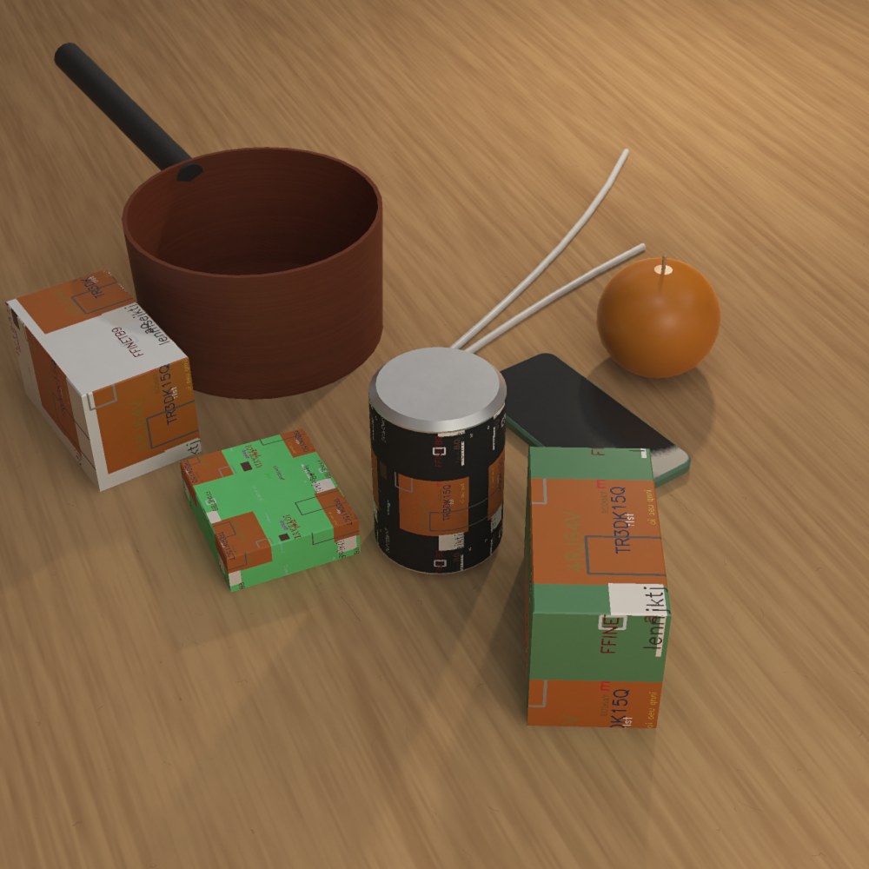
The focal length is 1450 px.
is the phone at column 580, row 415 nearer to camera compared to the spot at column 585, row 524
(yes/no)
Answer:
No.
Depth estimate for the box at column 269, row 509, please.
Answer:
82 cm.
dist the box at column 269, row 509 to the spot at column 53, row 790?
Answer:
20 cm.
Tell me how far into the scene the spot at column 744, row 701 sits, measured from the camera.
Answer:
74 cm.
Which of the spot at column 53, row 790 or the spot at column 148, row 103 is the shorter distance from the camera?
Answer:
The spot at column 53, row 790.
